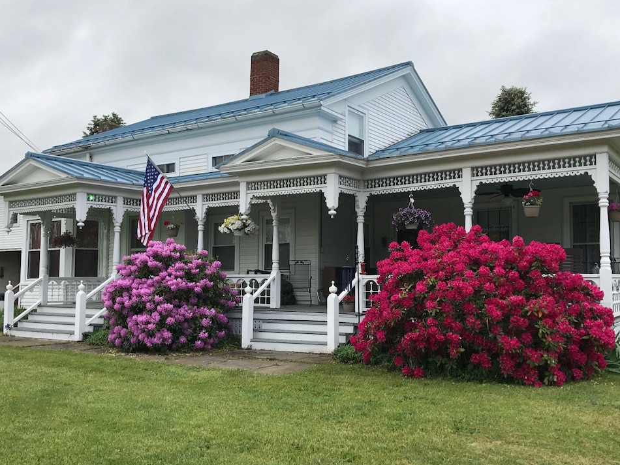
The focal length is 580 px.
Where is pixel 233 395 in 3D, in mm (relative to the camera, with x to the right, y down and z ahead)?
(-903, 1929, 6900)

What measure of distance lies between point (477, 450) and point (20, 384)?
5.91 m

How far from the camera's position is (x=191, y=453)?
181 inches

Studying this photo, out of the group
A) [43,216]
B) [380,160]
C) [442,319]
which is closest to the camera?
[442,319]

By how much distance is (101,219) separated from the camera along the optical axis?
17.9 meters

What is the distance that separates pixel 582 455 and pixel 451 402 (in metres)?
1.93

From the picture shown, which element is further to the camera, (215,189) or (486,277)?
(215,189)

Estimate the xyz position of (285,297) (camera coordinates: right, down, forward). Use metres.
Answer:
(-0.60, 1.59, 14.41)

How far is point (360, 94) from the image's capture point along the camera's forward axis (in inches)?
622

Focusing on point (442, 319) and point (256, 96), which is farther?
point (256, 96)

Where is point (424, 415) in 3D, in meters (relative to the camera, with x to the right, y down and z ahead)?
(1.15, 1.83, 5.74)

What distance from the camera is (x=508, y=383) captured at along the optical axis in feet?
24.3

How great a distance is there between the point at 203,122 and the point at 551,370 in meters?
12.1

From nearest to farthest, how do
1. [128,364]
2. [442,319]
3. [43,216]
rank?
[442,319]
[128,364]
[43,216]

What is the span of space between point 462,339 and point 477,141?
17.3 ft

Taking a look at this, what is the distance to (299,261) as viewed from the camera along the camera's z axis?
14734mm

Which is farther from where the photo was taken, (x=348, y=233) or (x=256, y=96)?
(x=256, y=96)

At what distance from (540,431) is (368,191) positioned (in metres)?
7.62

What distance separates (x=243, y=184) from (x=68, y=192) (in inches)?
190

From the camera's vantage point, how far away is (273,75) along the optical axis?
19.9 metres

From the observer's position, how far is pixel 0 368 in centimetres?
901

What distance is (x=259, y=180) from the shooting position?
1275 centimetres

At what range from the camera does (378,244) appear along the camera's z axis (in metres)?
15.6
